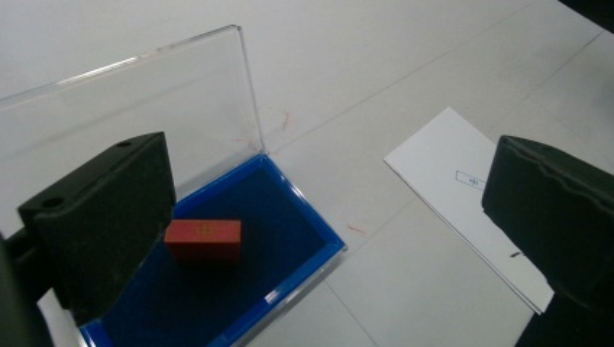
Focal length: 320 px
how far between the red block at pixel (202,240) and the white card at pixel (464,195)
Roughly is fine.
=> 20 cm
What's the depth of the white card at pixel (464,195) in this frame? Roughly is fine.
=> 25 cm
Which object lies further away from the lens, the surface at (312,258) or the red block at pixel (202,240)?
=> the surface at (312,258)
